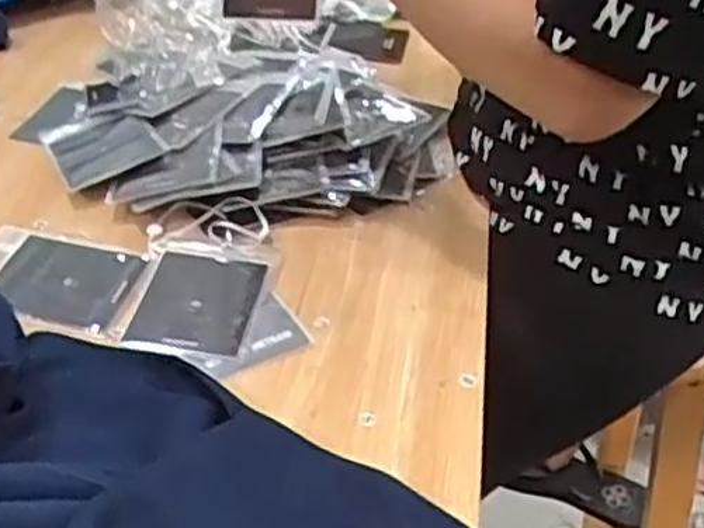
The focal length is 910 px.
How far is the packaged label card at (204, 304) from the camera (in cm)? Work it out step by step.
Edges: (122, 339), (268, 266)
Physical size ≈ 11.5 cm
Size in the image = sqrt((268 - 122)^2 + (339 - 266)^2) = 163 px
Distance from the camera = focal length * physical size / size in the image = 910 * 11.5 / 163 = 64.2 cm
